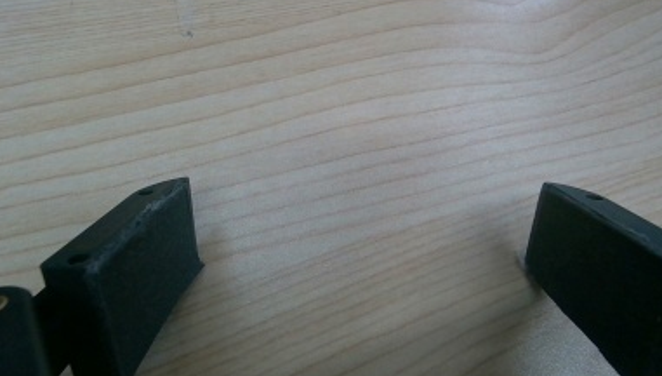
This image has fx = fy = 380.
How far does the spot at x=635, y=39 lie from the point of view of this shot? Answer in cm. Maybe 13.6 cm.
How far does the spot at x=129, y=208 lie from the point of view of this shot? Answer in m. I'd estimate 0.073 m.
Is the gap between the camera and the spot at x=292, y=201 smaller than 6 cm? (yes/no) no
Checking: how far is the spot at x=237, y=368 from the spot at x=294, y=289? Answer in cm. I get 2.2 cm.
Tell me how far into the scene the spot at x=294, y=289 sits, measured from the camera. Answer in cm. Approximately 9.6 cm.
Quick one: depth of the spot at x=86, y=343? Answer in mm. 60 mm.
